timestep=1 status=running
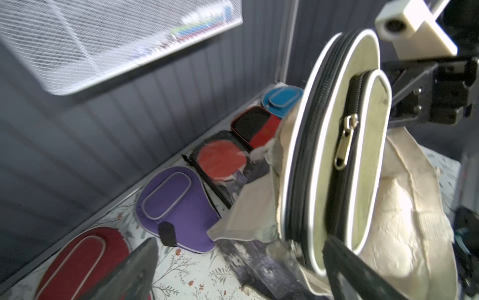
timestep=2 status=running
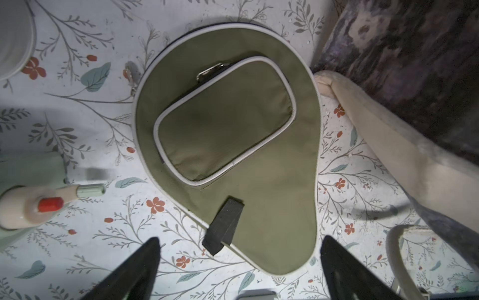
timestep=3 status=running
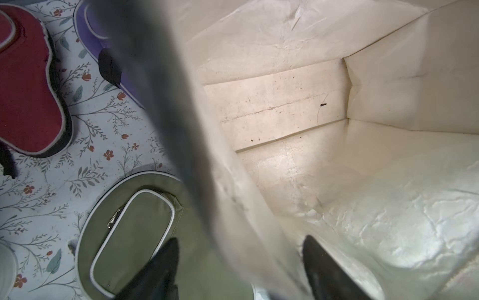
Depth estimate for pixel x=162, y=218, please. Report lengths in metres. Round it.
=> 0.27m
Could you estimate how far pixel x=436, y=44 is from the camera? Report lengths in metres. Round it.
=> 0.18m
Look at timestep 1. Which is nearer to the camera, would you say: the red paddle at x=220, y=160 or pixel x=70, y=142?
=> Pixel x=70, y=142
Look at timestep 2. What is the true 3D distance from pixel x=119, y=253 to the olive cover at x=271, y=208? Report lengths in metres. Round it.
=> 0.18m
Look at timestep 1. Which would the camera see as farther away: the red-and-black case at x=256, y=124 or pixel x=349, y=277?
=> The red-and-black case at x=256, y=124
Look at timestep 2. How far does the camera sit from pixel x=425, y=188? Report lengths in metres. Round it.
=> 0.13m
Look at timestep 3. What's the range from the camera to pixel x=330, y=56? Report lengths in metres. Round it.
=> 0.28m
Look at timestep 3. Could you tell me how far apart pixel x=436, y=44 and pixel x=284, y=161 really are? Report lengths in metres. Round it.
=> 0.21m
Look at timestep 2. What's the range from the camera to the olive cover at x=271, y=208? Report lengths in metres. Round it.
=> 0.21m
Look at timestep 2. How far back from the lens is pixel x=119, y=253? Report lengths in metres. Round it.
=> 0.19m
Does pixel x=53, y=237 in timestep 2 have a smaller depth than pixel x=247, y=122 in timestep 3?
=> Yes
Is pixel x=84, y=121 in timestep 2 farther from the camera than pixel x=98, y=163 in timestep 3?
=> No
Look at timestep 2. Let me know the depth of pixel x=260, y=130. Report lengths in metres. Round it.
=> 0.18m
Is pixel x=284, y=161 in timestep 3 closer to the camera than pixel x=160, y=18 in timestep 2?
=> No
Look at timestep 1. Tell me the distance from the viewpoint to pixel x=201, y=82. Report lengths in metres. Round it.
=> 0.56m
